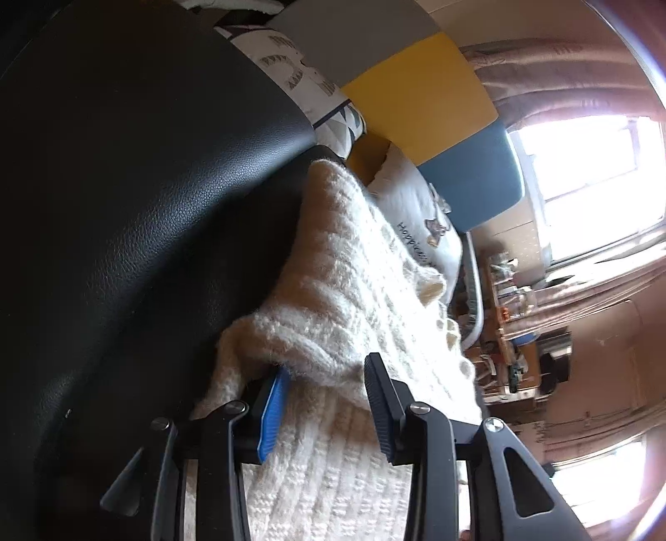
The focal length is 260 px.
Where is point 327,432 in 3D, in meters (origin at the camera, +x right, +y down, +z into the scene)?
(0.000, 0.078, 0.127)

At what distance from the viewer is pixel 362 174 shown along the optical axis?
71.2cm

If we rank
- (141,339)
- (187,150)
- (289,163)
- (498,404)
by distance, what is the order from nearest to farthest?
(141,339) < (187,150) < (289,163) < (498,404)

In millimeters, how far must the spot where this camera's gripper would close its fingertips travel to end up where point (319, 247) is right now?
58

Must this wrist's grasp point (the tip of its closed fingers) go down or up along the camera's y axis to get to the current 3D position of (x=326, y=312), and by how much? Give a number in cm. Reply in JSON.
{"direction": "up", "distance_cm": 2.5}

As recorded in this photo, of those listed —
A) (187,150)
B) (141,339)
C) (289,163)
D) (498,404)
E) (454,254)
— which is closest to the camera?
(141,339)

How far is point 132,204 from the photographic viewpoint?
0.312 ft

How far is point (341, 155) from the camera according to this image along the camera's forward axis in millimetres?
534

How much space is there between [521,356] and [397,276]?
6.252 ft

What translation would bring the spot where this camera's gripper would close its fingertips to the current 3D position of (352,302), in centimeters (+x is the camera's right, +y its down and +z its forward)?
(1.3, -2.9, 0.4)

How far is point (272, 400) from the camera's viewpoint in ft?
0.280

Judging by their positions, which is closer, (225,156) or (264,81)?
(225,156)

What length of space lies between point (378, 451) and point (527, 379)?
86.52 inches

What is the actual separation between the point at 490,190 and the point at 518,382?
1.457m

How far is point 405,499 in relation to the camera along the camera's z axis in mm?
167

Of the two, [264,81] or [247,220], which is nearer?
[247,220]

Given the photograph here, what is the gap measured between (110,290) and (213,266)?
58 mm

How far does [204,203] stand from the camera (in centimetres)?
13.0

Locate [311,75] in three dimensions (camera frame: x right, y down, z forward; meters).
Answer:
(-0.039, -0.524, 0.456)

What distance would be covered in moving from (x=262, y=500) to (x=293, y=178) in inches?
8.64

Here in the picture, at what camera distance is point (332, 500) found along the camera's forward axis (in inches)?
4.38

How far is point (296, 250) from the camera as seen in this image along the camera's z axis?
0.141 meters

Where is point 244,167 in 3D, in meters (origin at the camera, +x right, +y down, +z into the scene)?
(-0.059, -0.089, 0.161)

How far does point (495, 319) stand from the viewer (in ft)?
3.332

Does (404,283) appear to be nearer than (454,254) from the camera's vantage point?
Yes

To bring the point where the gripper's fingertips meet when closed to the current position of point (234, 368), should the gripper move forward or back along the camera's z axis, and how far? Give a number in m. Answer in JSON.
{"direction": "back", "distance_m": 0.035}

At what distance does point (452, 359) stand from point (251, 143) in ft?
1.121
